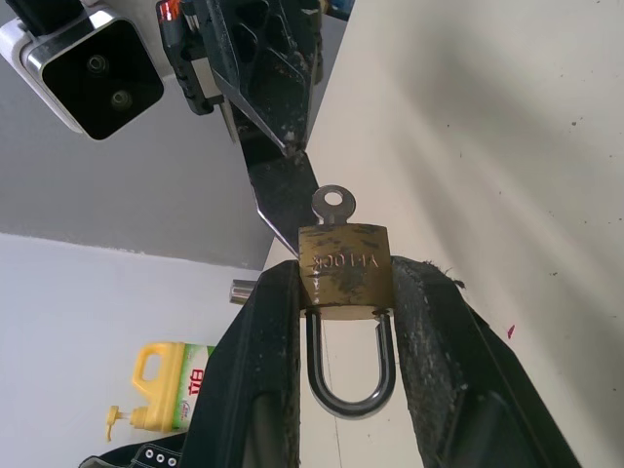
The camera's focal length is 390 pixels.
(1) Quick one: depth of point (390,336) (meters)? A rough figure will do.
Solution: 0.10 m.
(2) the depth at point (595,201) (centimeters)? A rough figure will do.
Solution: 15 cm.
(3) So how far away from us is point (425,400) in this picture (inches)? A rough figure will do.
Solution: 3 in.
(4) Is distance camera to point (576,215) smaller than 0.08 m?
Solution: No.
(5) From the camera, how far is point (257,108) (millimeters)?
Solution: 99 mm.
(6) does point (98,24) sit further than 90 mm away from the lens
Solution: Yes.
